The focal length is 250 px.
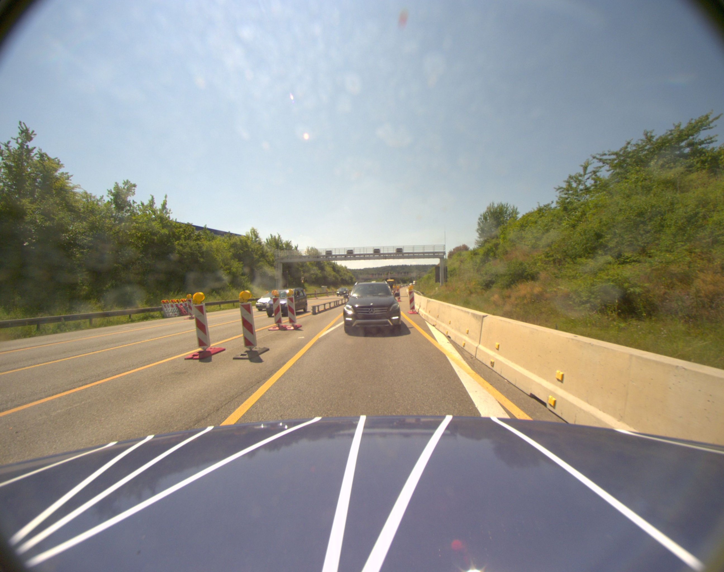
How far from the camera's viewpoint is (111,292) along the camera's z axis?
18855mm

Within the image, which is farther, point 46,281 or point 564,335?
point 46,281

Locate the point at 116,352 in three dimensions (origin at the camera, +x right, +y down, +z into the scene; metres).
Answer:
(-7.51, 1.93, 7.75)

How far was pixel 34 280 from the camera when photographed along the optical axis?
15.8m

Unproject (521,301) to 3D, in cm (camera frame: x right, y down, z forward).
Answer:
(738, 61, 1185)

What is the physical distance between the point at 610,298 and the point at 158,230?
31.3 meters

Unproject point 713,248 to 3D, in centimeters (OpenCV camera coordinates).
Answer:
(1037, -119, 752)

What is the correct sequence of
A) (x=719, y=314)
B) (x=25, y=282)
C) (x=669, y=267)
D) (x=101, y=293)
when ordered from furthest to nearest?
(x=101, y=293) > (x=25, y=282) > (x=669, y=267) > (x=719, y=314)

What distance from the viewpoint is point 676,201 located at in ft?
29.2

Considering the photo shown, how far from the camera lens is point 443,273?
123 ft

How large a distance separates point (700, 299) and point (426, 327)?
6.86 meters

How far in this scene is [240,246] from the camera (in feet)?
137

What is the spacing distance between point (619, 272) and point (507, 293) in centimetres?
598

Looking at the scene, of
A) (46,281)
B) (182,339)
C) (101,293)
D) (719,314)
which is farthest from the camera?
(101,293)

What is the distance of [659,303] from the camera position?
22.3ft

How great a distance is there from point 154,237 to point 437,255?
1327 inches

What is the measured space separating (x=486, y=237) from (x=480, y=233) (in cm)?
176

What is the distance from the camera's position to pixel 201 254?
3014cm

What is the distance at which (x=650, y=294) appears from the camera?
704cm

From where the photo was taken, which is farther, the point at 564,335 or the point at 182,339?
the point at 182,339

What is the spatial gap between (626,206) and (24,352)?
878 inches

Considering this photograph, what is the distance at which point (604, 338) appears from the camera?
6.40 metres

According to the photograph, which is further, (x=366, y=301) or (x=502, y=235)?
(x=502, y=235)
